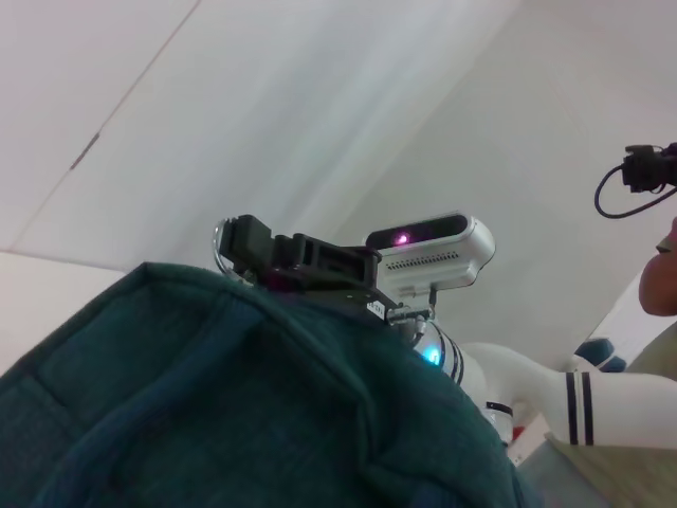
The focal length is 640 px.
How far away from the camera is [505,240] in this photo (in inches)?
66.47

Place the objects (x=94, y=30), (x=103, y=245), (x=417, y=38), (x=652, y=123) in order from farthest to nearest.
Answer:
(x=652, y=123), (x=417, y=38), (x=103, y=245), (x=94, y=30)

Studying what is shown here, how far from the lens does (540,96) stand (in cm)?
168.6

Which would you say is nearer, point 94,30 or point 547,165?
point 94,30

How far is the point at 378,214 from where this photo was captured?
5.638 ft

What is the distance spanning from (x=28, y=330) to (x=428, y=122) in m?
1.343

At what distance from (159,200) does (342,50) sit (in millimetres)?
363

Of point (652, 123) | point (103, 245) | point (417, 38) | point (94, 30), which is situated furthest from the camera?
point (652, 123)

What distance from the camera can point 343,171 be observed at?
55.20 inches

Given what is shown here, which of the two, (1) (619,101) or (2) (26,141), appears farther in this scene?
(1) (619,101)

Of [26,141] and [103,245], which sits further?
[103,245]

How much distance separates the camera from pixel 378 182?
172.0 centimetres

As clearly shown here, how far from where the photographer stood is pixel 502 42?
169.3cm

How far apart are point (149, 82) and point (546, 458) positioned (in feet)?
2.675

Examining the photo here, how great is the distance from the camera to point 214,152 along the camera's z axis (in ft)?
2.791

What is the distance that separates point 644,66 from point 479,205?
541mm

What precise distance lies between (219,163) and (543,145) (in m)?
1.076

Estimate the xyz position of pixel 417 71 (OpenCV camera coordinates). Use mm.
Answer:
(176, -384, 1340)

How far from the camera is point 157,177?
777 mm

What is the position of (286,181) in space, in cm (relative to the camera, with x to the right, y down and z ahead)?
(-8.2, -13.4, 114.8)

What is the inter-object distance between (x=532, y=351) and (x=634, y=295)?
29.5 centimetres

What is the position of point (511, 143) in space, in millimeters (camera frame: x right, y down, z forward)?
(468, -296, 1692)

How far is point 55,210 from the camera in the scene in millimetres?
663
